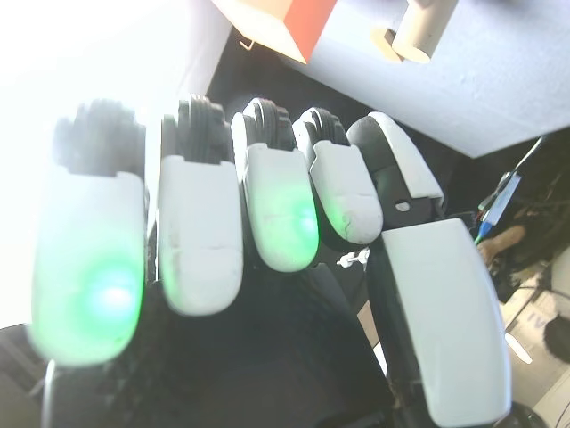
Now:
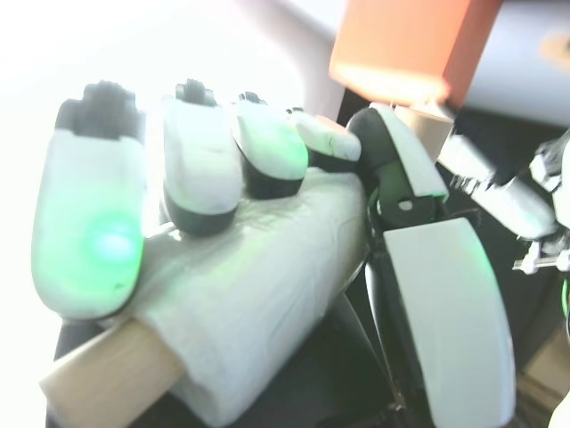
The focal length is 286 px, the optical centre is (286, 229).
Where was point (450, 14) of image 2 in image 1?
out of view
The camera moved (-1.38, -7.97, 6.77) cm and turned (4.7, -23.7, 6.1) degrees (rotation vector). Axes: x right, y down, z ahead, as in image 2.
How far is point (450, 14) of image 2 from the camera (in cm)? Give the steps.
Match in image 1: out of view, so can't triangulate
Estimated depth ≈ 18.0 cm
